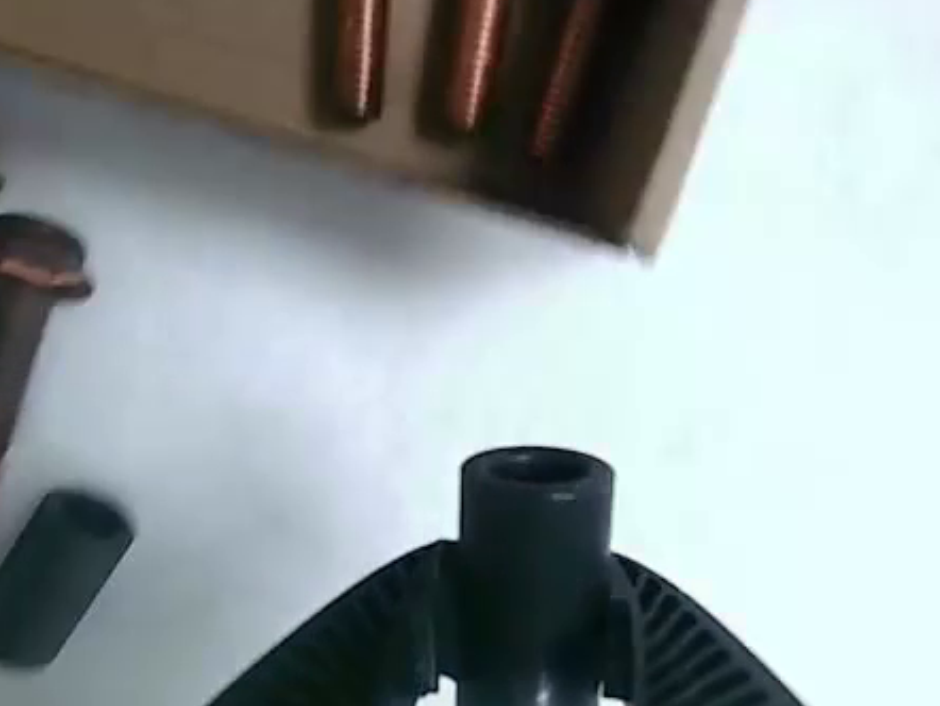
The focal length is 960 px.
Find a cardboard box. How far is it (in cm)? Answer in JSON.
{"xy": [183, 20], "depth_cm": 16.3}
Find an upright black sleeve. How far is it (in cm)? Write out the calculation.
Location: (536, 502)
Edge pixels: (447, 595), (612, 613)
Span in pixels = √((612 − 447)² + (613 − 595)²) = 166 px
True span ≈ 2.2 cm
Distance from the camera = focal length × true span / span in pixels = 960 × 2.2 / 166 = 12.7 cm
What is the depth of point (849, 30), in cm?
16.8
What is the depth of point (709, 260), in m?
0.179
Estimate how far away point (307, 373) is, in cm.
18.4
